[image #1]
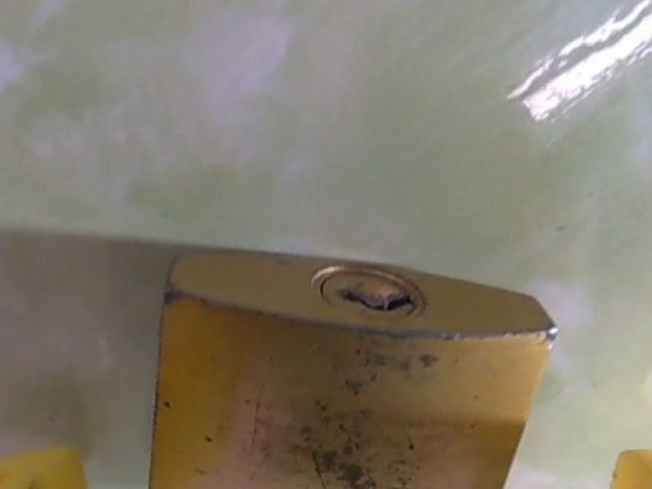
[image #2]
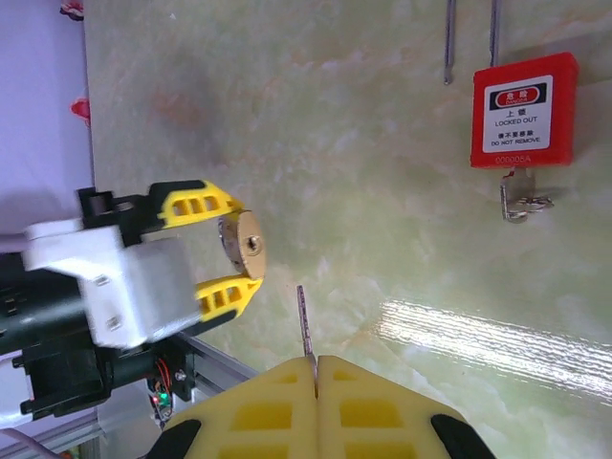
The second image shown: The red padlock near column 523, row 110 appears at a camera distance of 16.1 centimeters.
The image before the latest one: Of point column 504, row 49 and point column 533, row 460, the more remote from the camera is point column 533, row 460.
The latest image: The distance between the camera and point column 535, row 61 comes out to 15.6 centimeters.
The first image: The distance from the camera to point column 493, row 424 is 8.6 centimeters.
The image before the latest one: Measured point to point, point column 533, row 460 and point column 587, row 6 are 7.1 centimeters apart.
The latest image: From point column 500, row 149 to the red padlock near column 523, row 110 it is 1.8 centimeters.
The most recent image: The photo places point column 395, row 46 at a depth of 22.3 centimeters.
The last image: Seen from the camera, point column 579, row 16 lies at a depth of 16.1 centimeters.
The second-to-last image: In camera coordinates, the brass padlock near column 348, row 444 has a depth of 8.3 centimeters.
